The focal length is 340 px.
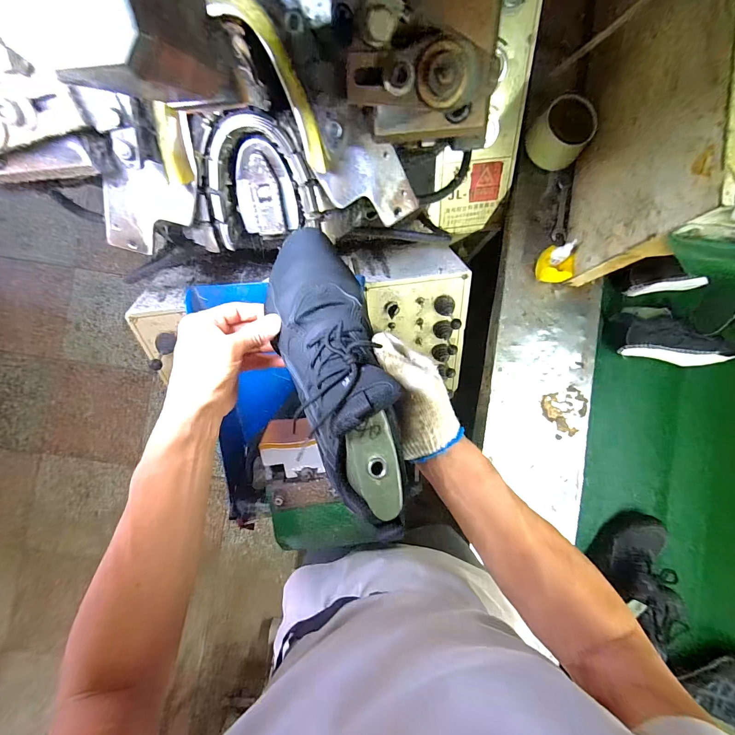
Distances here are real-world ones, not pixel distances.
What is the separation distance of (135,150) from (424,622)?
51.2cm

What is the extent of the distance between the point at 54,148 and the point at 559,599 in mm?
595

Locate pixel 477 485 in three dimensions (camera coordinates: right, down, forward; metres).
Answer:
(0.110, 0.118, 0.341)

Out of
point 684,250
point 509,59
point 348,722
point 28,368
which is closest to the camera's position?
point 348,722

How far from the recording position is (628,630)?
0.31 m

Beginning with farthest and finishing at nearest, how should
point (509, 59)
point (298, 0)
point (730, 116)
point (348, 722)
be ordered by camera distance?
point (509, 59), point (730, 116), point (298, 0), point (348, 722)

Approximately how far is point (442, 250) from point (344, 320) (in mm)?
511

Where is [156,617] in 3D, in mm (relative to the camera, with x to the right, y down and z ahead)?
(-184, 218, 298)

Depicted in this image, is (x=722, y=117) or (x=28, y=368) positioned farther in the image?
(x=28, y=368)

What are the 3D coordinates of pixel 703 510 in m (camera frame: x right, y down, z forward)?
(0.820, 0.349, 0.833)

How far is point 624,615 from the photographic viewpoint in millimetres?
319

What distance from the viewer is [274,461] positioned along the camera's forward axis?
42.1cm

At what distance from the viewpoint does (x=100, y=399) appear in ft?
4.67

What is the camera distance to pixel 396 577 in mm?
441

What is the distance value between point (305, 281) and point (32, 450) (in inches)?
67.90

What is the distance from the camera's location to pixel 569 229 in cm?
76.8

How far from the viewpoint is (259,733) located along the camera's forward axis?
0.749ft

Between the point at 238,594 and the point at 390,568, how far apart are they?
4.175 feet

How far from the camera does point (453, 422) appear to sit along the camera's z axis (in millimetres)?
349

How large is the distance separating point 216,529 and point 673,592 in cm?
146.3

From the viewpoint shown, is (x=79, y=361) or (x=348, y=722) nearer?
(x=348, y=722)

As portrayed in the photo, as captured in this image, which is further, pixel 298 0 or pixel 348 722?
pixel 298 0

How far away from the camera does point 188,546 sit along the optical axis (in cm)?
32.8
